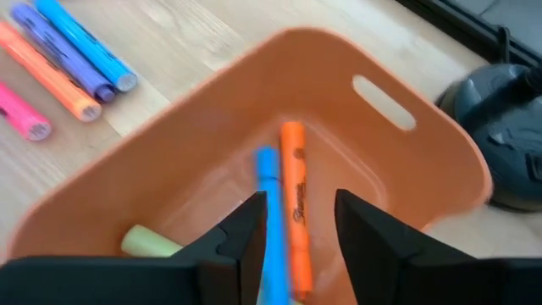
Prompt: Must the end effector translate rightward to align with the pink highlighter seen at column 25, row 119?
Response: no

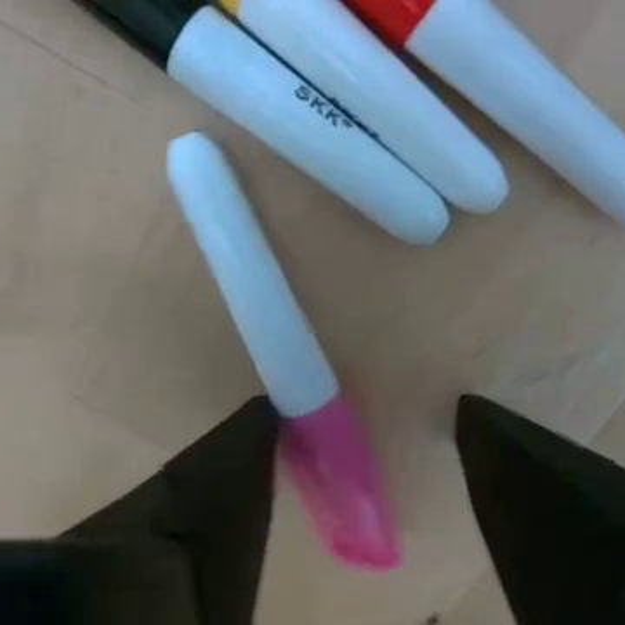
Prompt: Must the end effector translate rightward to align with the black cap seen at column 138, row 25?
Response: no

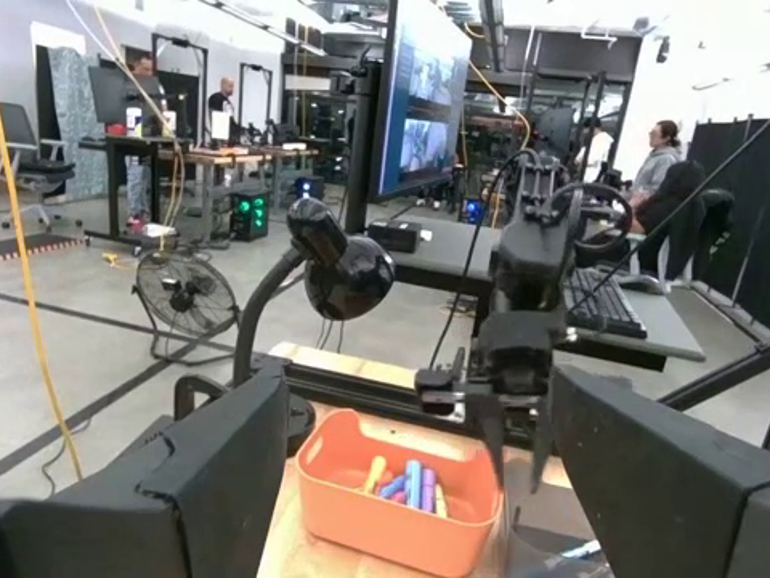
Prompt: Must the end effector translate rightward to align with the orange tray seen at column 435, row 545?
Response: yes

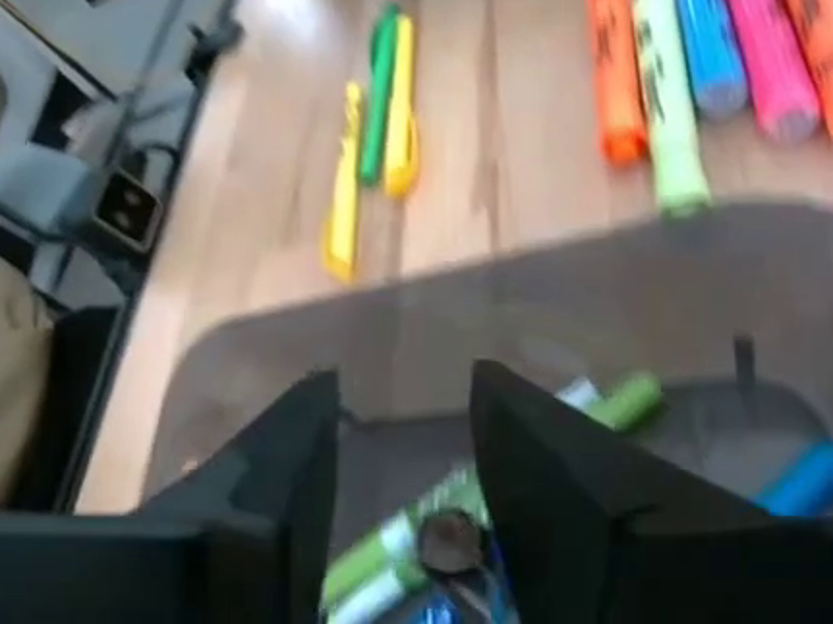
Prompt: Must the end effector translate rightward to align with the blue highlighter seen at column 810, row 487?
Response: yes

